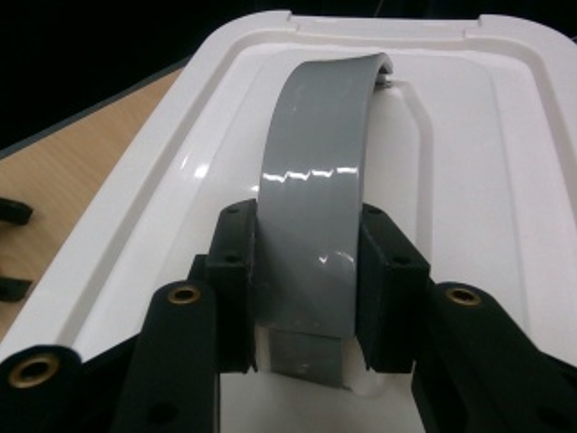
Check if the spot at [15, 253] is closer to camera than the spot at [35, 175]. Format: JSON

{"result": true}

What is the direct line distance between the spot at [15, 253] and the spot at [27, 275] (m)? Round it. Format: JSON

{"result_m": 0.04}

Can you tell me whether the spot at [26, 222] or the spot at [27, 291] is closer to the camera? Format: JSON

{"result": "spot at [27, 291]"}

How far does the spot at [123, 121] lie from the point of view of this shot (m)? Round it. Format: JSON

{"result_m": 0.51}

